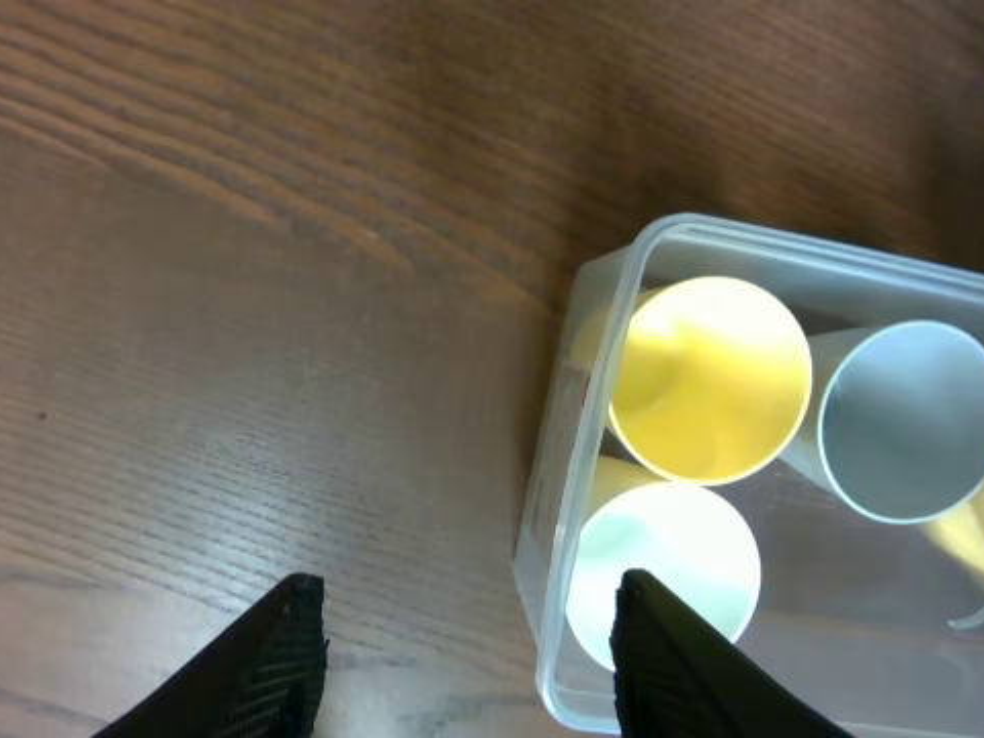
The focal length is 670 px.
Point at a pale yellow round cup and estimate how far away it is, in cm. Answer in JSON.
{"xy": [716, 380], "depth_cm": 28.6}
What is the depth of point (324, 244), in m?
0.301
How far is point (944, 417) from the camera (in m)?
0.263
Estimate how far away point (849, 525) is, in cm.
35.2
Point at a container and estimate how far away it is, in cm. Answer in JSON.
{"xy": [866, 634], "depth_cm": 36.1}
